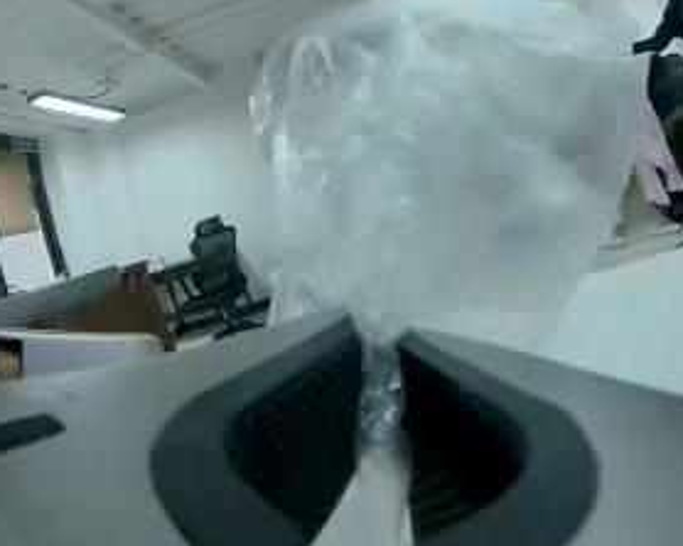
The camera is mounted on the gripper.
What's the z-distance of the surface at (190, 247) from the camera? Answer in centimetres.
375.9 centimetres
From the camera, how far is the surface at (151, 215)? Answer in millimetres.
4082 millimetres
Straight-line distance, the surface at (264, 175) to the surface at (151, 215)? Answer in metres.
1.417 metres
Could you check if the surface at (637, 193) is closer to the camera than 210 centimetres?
no
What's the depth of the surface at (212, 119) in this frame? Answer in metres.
3.809 metres
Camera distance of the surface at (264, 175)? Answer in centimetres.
391.1 centimetres
